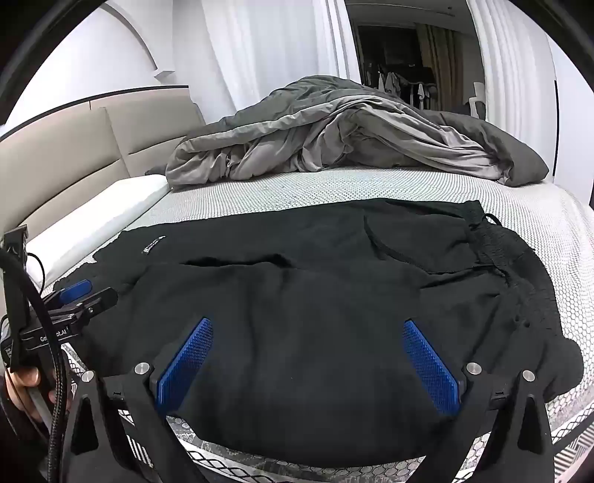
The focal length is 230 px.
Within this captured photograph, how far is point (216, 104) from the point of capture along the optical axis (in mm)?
1491

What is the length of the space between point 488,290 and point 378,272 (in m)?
0.132

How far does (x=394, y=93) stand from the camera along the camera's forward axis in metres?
2.299

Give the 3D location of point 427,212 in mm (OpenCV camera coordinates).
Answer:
(212, -69, 345)

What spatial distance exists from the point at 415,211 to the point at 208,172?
689 millimetres

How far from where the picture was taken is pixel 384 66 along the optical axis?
6.976ft

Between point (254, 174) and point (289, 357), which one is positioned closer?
point (289, 357)

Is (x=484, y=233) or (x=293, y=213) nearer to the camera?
(x=484, y=233)

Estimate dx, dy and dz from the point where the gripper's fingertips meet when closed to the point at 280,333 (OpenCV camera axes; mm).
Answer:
(-20, 32, 58)

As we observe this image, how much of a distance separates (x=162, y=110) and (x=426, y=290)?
1.771 meters

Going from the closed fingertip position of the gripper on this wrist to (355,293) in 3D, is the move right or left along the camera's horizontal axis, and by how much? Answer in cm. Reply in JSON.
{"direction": "right", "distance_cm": 5.0}

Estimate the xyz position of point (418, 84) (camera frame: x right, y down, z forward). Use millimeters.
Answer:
(1535, -2248, 2123)

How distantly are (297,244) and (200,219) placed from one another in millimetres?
351

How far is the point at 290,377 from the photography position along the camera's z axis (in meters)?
0.151

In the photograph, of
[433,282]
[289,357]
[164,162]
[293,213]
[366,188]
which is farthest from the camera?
[164,162]

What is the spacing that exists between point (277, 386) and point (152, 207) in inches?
34.49

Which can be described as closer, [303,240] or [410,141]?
[303,240]

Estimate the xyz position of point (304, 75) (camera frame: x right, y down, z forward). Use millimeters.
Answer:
(10, -1299, 1301)

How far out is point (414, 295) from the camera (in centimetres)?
20.6

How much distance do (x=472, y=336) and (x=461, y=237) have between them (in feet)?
0.532

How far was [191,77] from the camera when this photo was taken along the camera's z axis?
1.296 meters

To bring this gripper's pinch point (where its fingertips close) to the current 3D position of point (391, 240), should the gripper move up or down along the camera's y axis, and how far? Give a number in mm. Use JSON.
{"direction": "up", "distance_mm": 52}

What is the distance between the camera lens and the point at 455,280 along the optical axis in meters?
0.213

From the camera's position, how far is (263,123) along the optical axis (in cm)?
61.5

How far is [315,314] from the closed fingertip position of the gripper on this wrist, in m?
0.075

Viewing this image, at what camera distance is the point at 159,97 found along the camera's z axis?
1.068 meters

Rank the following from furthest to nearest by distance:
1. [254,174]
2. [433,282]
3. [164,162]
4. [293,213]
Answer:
1. [164,162]
2. [254,174]
3. [293,213]
4. [433,282]
